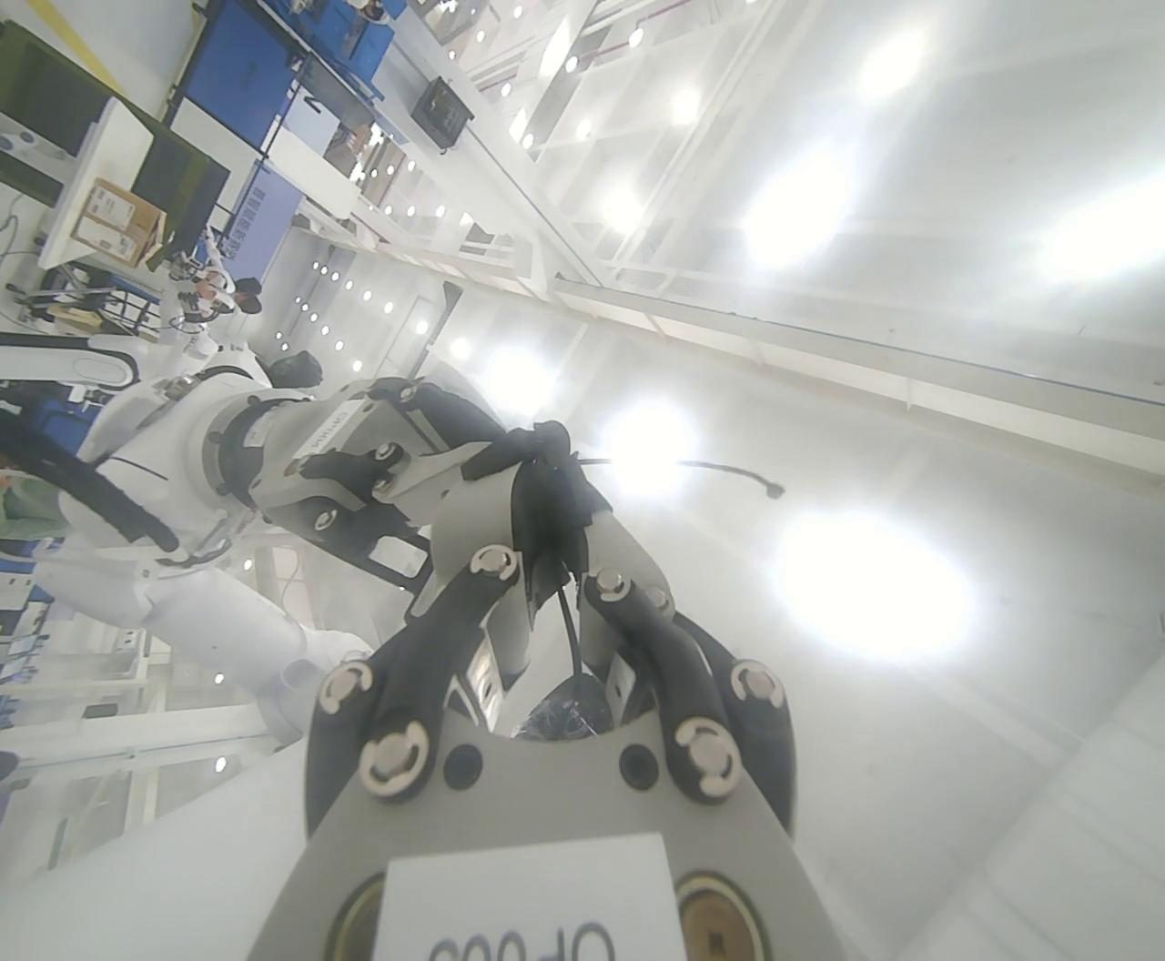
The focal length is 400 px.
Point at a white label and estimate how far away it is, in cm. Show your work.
Pixel: (601, 899)
Edges: (384, 897), (673, 897)
Size in pixels = 673 - 384 = 289 px
True size ≈ 3.4 cm
Distance = focal length × true size / size in pixels = 400 × 3.4 / 289 = 4.7 cm
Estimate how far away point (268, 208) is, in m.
5.233
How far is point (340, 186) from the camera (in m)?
5.539
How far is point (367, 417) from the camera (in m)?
0.169
